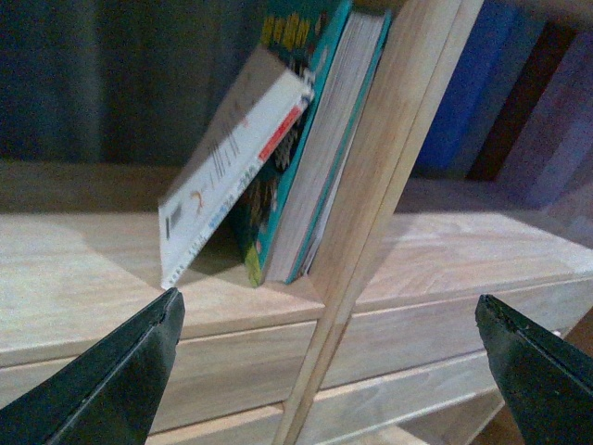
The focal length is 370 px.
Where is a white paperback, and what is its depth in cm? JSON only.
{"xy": [266, 99], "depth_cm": 29.4}
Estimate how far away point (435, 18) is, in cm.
22.6
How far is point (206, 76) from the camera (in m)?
0.583
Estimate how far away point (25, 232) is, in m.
0.344
